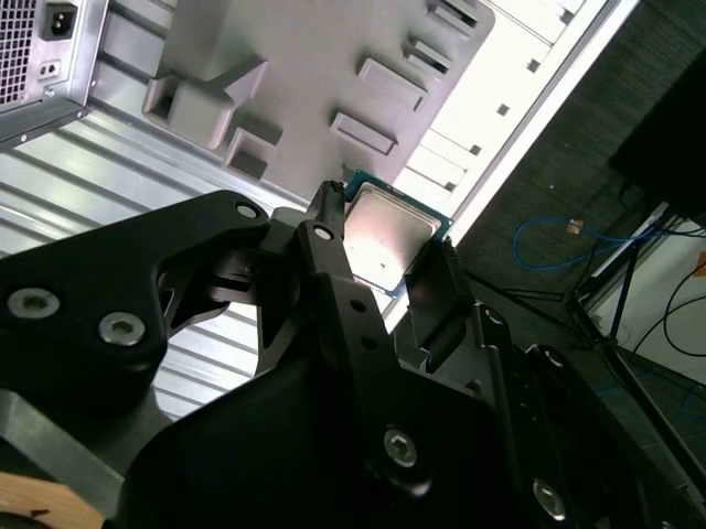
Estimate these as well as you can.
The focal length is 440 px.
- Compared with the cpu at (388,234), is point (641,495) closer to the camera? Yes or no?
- Yes.
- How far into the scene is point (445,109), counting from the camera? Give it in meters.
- Somewhere near 0.371 meters.
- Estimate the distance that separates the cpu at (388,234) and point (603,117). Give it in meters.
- approx 1.291 meters
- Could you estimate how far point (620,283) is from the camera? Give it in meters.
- Somewhere near 1.292 meters.
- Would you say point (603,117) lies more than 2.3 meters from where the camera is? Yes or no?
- No.
